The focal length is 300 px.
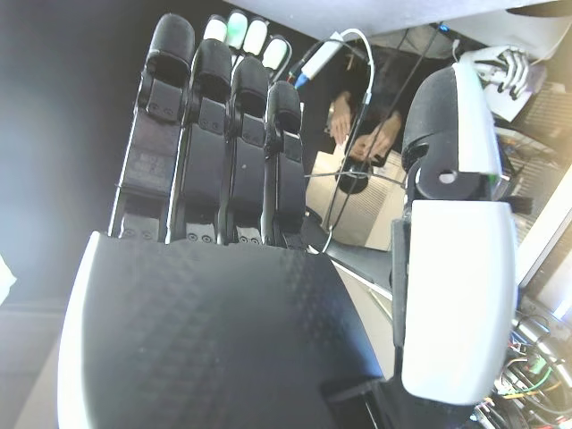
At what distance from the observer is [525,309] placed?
43.8 cm

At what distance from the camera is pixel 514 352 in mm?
364

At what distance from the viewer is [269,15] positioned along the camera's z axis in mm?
780

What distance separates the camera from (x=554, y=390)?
0.345 meters

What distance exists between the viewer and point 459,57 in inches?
42.58

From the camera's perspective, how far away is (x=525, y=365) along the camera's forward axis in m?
0.359

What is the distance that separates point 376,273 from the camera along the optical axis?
23.61 inches
